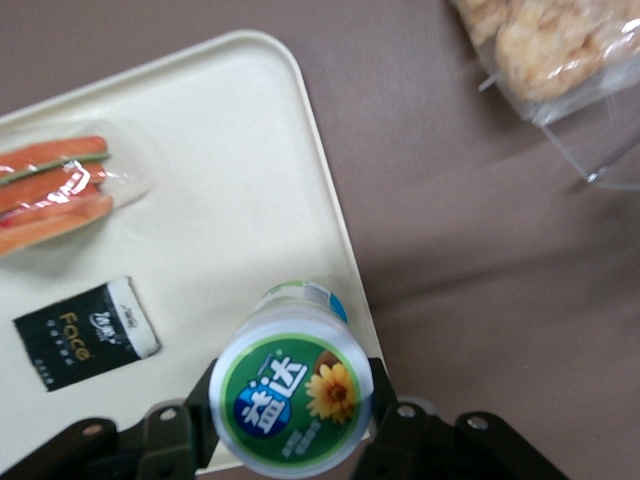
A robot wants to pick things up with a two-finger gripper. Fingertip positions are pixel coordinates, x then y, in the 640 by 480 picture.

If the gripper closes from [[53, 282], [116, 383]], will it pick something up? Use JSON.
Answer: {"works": true}

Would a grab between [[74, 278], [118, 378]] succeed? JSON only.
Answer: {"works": true}

